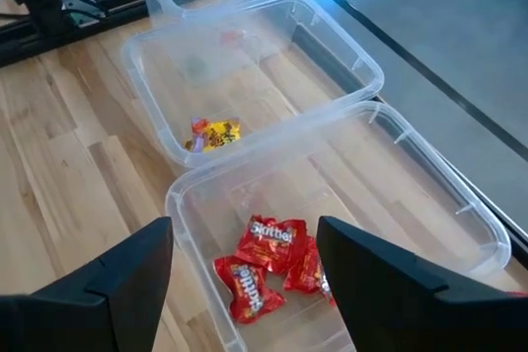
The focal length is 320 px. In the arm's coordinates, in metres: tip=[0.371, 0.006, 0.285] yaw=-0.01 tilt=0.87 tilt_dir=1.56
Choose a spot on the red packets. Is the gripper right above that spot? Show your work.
Red packets: at (264, 261)
Spot straight below the gripper: (225, 317)
Error right in the picture ≈ 0.047 m
Error up in the picture ≈ 0.061 m
Picture right, in the arm's axes = (cos(yaw), sin(yaw)) = (cos(-0.01), sin(-0.01)) = (1.000, -0.010)
Picture up, in the arm's axes = (-sin(yaw), cos(yaw)) = (0.010, 1.000)
Move = error right × picture right + error up × picture up = 0.047 × (1.000, -0.010) + 0.061 × (0.010, 1.000) = (0.048, 0.061) m
New position = tip + move = (0.371, 0.006) + (0.048, 0.061) = (0.419, 0.067) m
Distance to move = √(0.048² + 0.061²) = 0.078 m
Lined up (within 0.02 m)? 0.078 ≥ 0.02, so no
